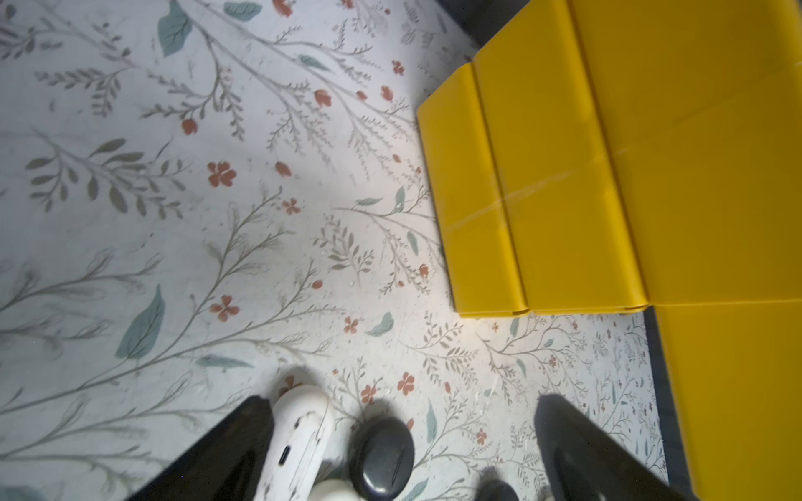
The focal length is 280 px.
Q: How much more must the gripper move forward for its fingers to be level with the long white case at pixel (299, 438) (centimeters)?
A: Estimated 3.3 centimeters.
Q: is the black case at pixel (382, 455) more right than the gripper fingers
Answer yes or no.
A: no
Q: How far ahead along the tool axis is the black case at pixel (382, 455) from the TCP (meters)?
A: 0.048 meters forward.
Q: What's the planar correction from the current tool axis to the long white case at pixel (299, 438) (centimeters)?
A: It's 5.6 centimeters to the left and 7.0 centimeters down in the gripper's frame.
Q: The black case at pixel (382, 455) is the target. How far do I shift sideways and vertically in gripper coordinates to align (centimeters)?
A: In the tool frame, pointing the fingers straight at the black case at pixel (382, 455) calls for a shift of 1.2 centimeters to the left and 11.2 centimeters down.
